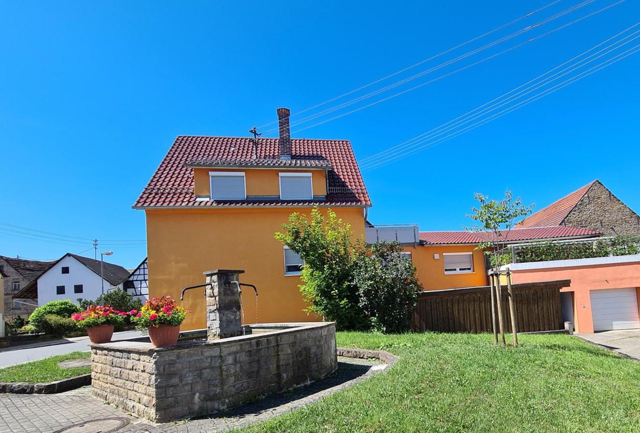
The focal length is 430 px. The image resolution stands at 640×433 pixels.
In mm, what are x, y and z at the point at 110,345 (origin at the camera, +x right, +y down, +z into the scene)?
(-3613, 2226, 7505)

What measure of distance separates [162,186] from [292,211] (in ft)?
17.6

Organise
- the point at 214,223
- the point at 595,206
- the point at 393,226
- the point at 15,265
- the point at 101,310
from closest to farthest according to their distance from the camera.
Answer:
the point at 101,310
the point at 214,223
the point at 393,226
the point at 595,206
the point at 15,265

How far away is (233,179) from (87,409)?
11.6 m

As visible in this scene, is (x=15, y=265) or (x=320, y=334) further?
(x=15, y=265)

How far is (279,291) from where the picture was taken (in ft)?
56.3

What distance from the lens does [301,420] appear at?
519 cm

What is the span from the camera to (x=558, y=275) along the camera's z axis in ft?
59.2

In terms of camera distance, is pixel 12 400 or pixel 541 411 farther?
pixel 12 400

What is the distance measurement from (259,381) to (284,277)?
1025 centimetres

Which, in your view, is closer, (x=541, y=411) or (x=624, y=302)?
(x=541, y=411)

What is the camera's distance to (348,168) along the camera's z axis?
20.4 m

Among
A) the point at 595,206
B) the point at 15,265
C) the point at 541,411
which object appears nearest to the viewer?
the point at 541,411

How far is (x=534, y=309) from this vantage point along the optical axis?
1616 centimetres

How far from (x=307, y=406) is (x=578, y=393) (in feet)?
12.1

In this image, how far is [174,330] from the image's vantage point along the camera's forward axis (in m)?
6.74

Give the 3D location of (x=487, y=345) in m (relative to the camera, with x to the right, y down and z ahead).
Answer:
(3.86, 2.96, 9.90)

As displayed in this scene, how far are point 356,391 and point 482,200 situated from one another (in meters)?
13.1

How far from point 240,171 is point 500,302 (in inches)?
451

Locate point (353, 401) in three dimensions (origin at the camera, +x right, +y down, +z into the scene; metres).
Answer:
(0.46, 2.49, 5.84)

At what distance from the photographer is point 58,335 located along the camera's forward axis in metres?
25.2

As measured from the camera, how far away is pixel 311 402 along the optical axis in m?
6.27

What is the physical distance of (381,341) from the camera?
1124cm
